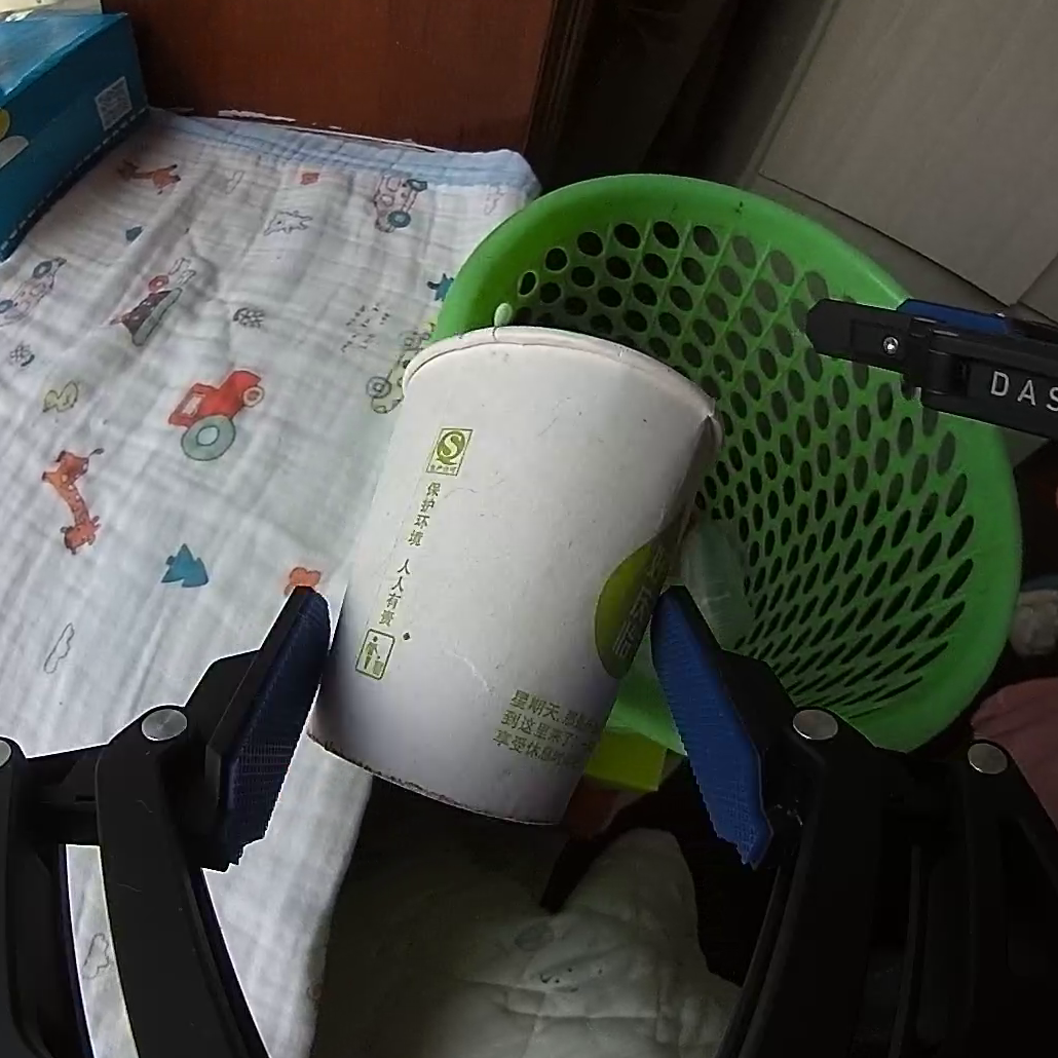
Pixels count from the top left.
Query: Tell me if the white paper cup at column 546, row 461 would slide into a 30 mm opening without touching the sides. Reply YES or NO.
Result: NO
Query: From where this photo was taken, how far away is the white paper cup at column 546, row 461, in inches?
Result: approx. 4.1 in
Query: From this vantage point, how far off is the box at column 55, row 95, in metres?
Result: approx. 0.259 m
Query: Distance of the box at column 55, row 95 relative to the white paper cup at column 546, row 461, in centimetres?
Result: approx. 36.2 cm
